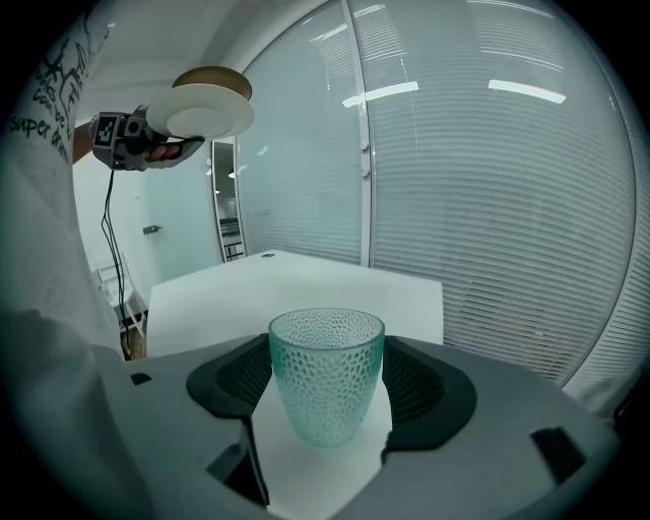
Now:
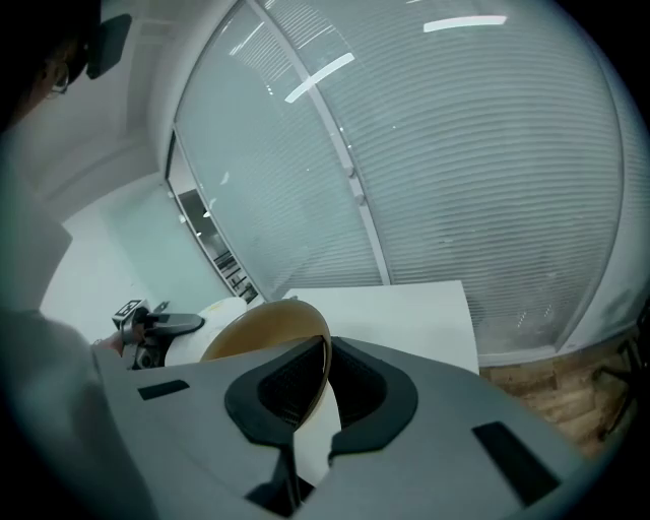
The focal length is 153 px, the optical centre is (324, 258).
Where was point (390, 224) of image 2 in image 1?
[387, 208]
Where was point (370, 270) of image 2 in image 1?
[352, 253]
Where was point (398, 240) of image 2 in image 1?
[390, 226]
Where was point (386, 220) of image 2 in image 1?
[384, 203]
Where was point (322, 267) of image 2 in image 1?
[309, 238]
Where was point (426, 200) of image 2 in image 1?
[427, 192]
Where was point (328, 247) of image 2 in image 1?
[322, 218]
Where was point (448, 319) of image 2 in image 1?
[416, 306]
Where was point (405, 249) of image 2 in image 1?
[394, 238]
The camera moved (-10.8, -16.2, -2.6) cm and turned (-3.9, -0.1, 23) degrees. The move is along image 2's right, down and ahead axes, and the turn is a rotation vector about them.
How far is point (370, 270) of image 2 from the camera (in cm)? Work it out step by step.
Same point in image 1: (352, 253)
Lens distortion: small
Without the rotation = (352, 253) rotated by (3.9, 0.1, -23) degrees = (346, 232)
Parallax in y = 232 - 270 = -38 px
Pixels from centre = 232 - 258 = -26 px
Depth = (focal length * move down - pixels from centre * move ahead) / parallax = (153 * (-16.2) - (-26) * (-2.6)) / (-38) = (-2478.6 - 67.6) / (-38) = -2546.2 / (-38) = 67.0 cm
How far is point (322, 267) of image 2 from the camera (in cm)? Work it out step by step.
Same point in image 1: (309, 238)
Lens distortion: small
Without the rotation = (309, 238) rotated by (3.9, 0.1, -23) degrees = (300, 235)
Parallax in y = 235 - 267 = -32 px
Pixels from centre = 235 - 258 = -23 px
Depth = (focal length * move down - pixels from centre * move ahead) / parallax = (153 * (-16.2) - (-23) * (-2.6)) / (-32) = (-2478.6 - 59.8) / (-32) = -2538.4 / (-32) = 79.3 cm
